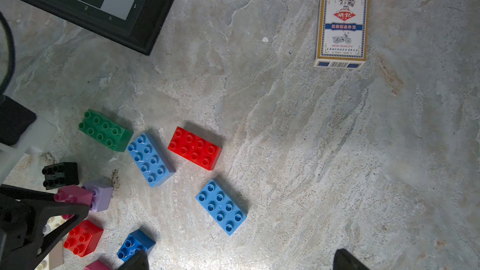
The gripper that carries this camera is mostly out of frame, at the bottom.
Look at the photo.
1. in my own camera frame should I move up or down so I'm pointing straight at the card box at 341,29
Shift up.
2. How far must I translate sideways so my jaws align with the card box at 341,29?
Probably 0.127m to the right.
3. In the direction the gripper is pointing, how far off is the card box at 341,29?
0.211m or so.
